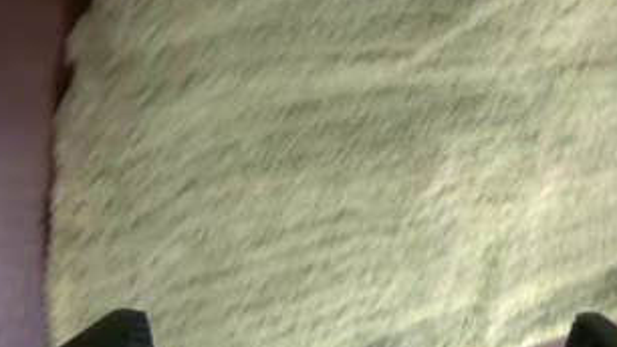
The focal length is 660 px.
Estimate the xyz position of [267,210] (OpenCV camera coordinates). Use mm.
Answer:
(-10, 9, 175)

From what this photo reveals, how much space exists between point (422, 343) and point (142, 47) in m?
0.164

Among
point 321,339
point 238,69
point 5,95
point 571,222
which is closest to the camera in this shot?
point 5,95

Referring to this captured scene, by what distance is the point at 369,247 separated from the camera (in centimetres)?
20.4

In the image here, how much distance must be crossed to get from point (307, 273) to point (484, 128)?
0.070m

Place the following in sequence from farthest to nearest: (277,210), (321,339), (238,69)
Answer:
(321,339), (277,210), (238,69)

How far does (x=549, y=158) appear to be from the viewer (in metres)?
0.227

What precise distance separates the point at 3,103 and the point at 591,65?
0.178 metres

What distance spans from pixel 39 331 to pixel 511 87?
0.145 m

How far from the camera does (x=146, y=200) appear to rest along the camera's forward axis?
15.4 centimetres

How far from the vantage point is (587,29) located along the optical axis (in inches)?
7.97

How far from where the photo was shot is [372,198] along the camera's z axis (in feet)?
0.632

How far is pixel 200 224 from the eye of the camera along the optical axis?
16.6 cm

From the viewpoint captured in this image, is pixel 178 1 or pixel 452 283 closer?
pixel 178 1

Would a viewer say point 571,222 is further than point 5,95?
Yes

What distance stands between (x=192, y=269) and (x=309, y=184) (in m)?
0.037

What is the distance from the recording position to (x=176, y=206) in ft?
0.523

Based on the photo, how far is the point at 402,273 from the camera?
21.9 centimetres

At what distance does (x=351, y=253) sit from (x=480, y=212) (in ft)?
0.171

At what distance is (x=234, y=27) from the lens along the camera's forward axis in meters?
0.142

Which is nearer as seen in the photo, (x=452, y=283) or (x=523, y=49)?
(x=523, y=49)

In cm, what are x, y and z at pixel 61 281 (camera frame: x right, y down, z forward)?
(-5.5, 2.4, 15.4)

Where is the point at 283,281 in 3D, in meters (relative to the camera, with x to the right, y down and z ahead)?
(-0.007, 0.030, 0.192)
